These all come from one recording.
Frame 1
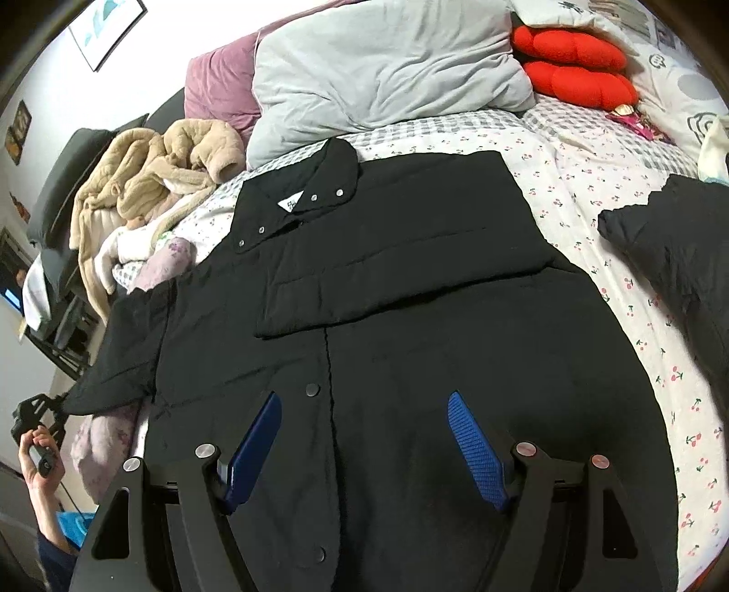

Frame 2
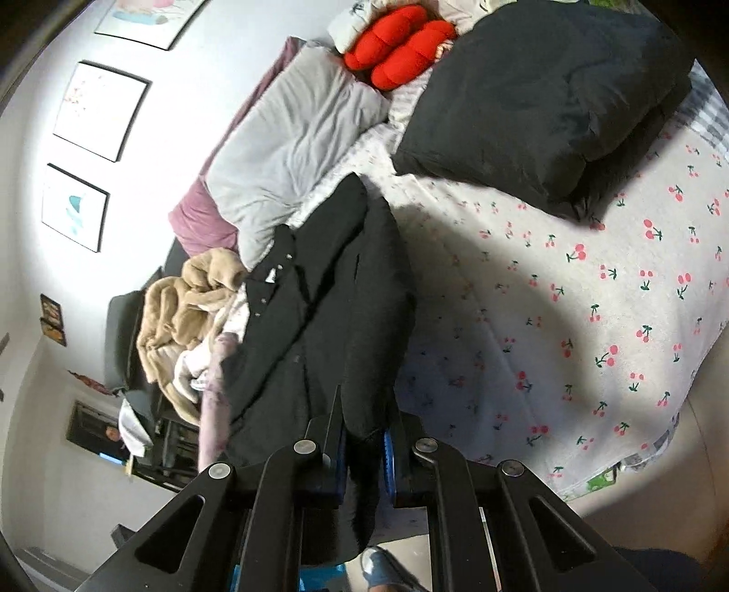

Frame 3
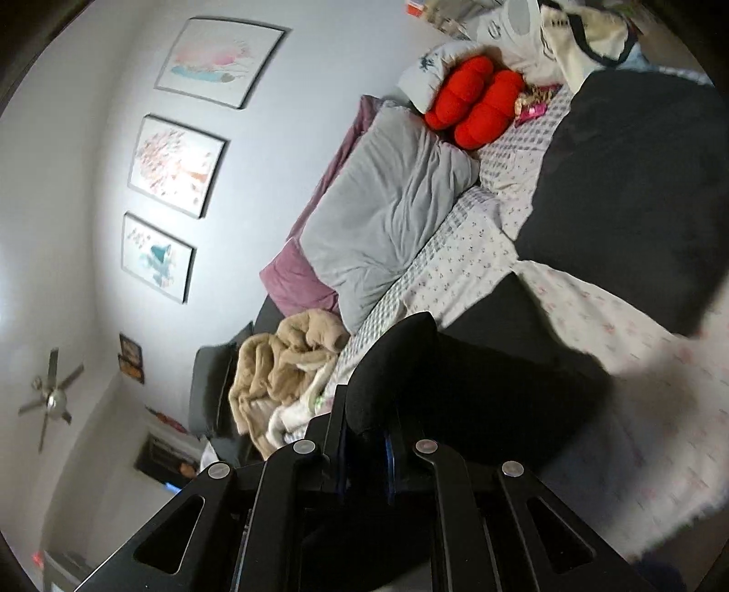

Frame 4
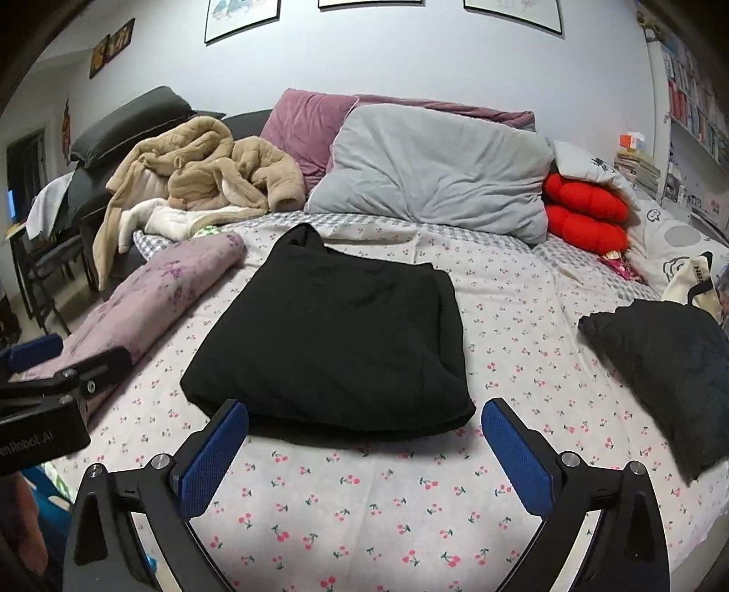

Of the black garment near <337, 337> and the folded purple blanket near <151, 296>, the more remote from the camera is the folded purple blanket.
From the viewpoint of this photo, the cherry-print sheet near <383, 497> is 23 cm away.
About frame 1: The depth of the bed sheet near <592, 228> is 25 cm.
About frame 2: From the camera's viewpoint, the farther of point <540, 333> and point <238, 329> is point <238, 329>.
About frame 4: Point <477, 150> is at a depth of 78 cm.
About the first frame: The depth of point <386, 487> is 20 cm.
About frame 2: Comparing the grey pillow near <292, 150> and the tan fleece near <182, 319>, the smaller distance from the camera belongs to the grey pillow.
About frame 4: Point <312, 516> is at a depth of 21 cm.
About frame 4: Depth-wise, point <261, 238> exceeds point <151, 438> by 36 cm.
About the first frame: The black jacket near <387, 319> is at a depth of 29 cm.
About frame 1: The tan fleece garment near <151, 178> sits 67 cm from the camera.
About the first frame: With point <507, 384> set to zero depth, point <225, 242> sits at 25 cm.
